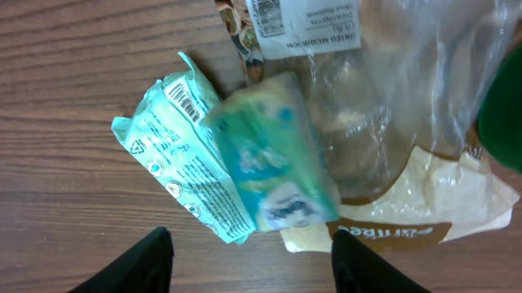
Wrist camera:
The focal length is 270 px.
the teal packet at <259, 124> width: 4.6 centimeters.
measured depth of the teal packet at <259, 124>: 12.0 centimeters.
